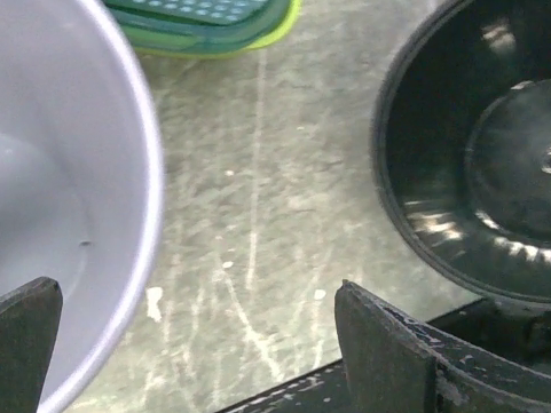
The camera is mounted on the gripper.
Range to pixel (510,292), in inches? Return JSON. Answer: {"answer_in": 16.0}
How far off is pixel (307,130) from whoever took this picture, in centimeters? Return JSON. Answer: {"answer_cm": 56.0}
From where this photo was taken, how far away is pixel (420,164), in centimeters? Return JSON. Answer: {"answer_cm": 43.0}
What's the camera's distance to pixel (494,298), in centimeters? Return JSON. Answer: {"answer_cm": 40.4}
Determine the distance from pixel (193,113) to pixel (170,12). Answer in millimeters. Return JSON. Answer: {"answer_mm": 111}
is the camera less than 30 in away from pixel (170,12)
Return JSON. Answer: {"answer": true}
